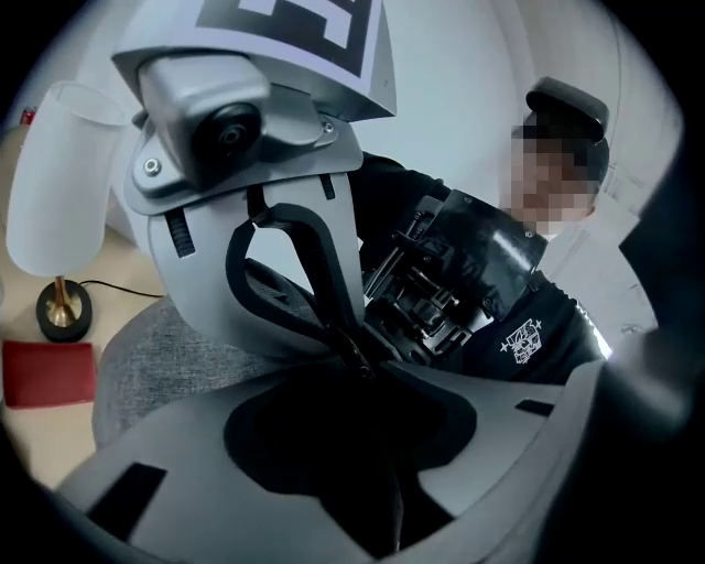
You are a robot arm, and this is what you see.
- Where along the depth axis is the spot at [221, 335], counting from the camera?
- 7.6 cm, roughly.
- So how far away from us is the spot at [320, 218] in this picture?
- 10.4 cm.
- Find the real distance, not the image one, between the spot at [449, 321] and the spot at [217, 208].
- Roughly 25.0 cm.
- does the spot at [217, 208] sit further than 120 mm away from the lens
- no
